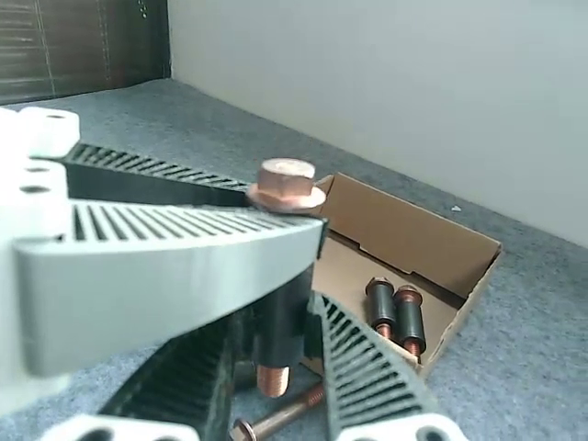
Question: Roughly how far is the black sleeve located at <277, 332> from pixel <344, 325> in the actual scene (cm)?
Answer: 2.0 centimetres

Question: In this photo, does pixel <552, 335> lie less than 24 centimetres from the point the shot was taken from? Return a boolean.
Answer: false

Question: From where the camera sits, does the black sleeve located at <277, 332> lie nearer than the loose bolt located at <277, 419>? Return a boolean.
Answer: true

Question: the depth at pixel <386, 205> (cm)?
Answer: 34.5 centimetres

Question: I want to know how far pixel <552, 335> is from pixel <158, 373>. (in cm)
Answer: 30.8 centimetres

